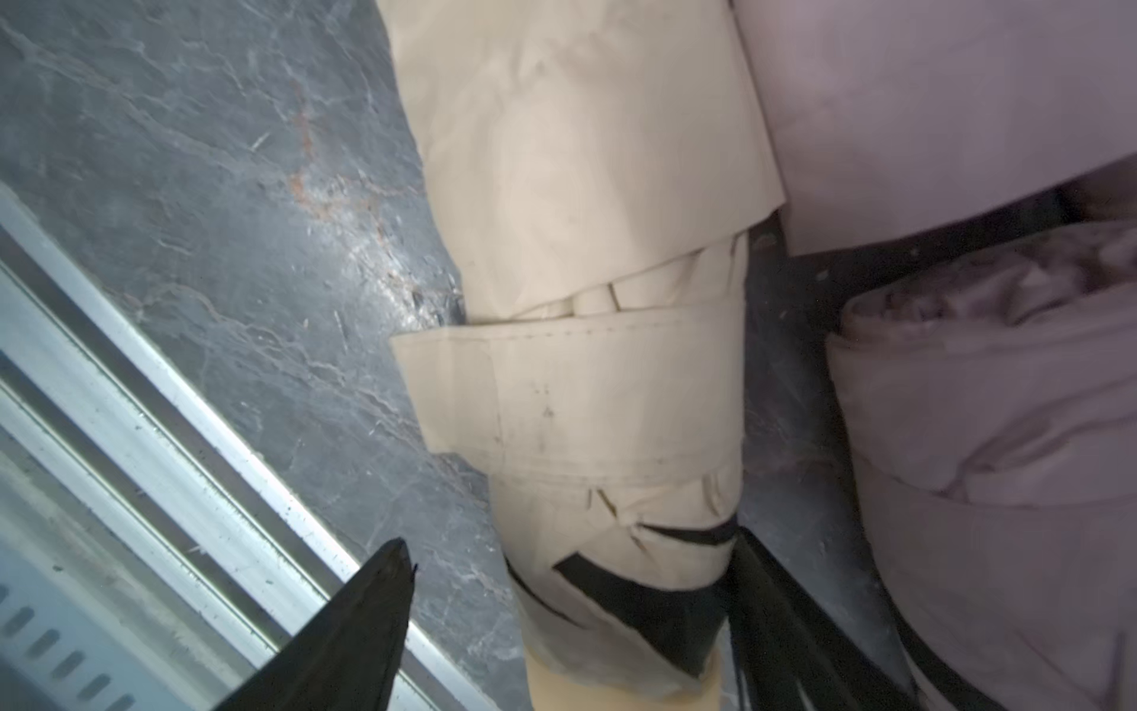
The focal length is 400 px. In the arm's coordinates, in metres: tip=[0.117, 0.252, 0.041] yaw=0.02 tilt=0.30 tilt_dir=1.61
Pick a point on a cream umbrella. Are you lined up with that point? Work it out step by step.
Cream umbrella: pixel (591, 393)
Where the gripper would land: (562, 573)
Offset right in the image ~ 0.005 m
Offset up in the image ~ 0.045 m
Image right, in the arm's axes = (cos(yaw), sin(yaw)) = (cos(0.02), sin(0.02)) = (1.000, 0.020)
Image up, in the arm's axes = (-sin(yaw), cos(yaw)) = (-0.020, 1.000)
Move = offset right * image right + offset up * image up = 0.005 * (1.000, 0.020) + 0.045 * (-0.020, 1.000) = (0.004, 0.045) m
Target = tip + move = (0.117, 0.252) + (0.004, 0.045) = (0.121, 0.297) m
Length of the move = sqrt(0.004**2 + 0.045**2) = 0.045 m
Lined up (within 0.02 m)? 0.045 >= 0.02, so no
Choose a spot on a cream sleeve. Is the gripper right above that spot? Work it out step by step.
Cream sleeve: pixel (553, 124)
Where the gripper would land: (562, 573)
Offset right in the image ~ -0.002 m
Offset up in the image ~ 0.089 m
Image right, in the arm's axes = (cos(yaw), sin(yaw)) = (cos(0.02), sin(0.02)) = (1.000, 0.020)
Image up, in the arm's axes = (-sin(yaw), cos(yaw)) = (-0.020, 1.000)
Move = offset right * image right + offset up * image up = -0.002 * (1.000, 0.020) + 0.089 * (-0.020, 1.000) = (-0.004, 0.089) m
Target = tip + move = (0.117, 0.252) + (-0.004, 0.089) = (0.113, 0.341) m
Length of the move = sqrt((-0.004)**2 + 0.089**2) = 0.089 m
Lined up (within 0.02 m)? 0.089 >= 0.02, so no
